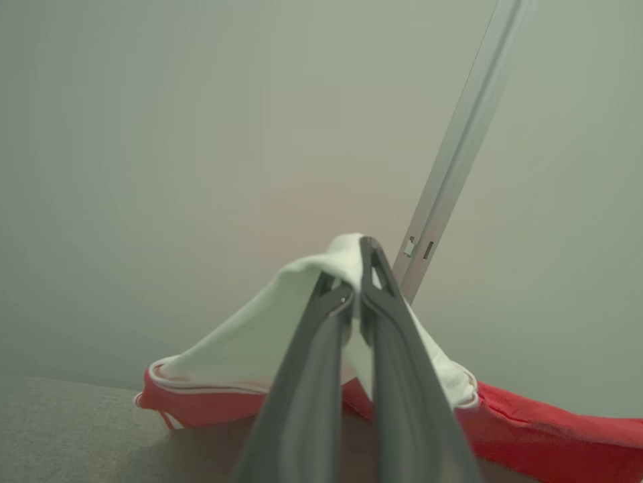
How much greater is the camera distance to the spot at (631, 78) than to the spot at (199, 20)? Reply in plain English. The camera's distance to the spot at (631, 78) is greater than its distance to the spot at (199, 20) by 10.1 cm.
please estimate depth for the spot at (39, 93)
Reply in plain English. The estimated depth of the spot at (39, 93) from the camera is 35.3 cm.
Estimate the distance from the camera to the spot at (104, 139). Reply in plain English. The spot at (104, 139) lies at roughly 38.1 cm from the camera.
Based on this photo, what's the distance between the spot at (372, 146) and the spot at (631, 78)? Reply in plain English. The real-world distance between the spot at (372, 146) and the spot at (631, 78) is approximately 43.3 cm.
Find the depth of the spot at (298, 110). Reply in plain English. Relative to the camera, the spot at (298, 110) sits at a depth of 39.9 cm.
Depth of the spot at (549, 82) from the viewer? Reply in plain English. The z-distance from the camera to the spot at (549, 82) is 43.9 cm.
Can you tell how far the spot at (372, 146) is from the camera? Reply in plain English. Measured from the camera, the spot at (372, 146) is 43.2 cm away.
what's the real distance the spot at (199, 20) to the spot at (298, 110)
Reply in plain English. distance from the spot at (199, 20) to the spot at (298, 110) is roughly 13.8 cm
